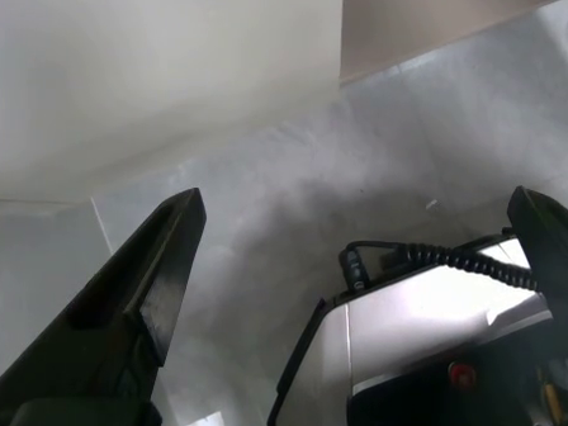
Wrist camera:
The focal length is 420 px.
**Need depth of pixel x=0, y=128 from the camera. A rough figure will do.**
Approximately 30 cm.

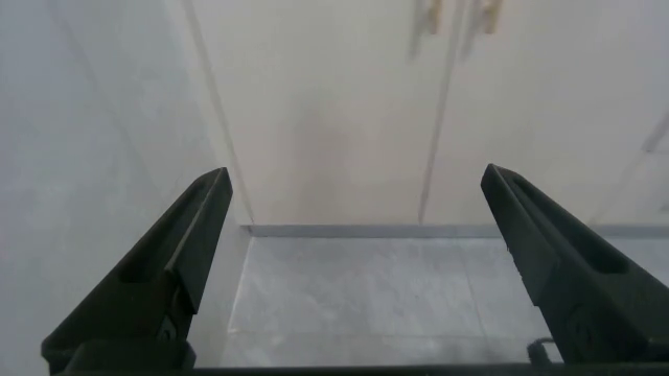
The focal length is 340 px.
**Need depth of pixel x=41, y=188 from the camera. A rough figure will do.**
Approximately 34 cm.

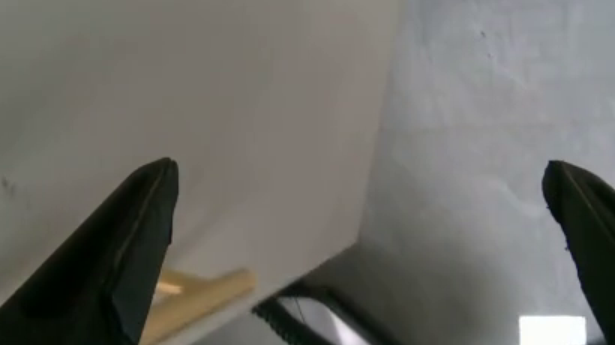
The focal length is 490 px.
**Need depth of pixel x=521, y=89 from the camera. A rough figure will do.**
Approximately 75 cm.

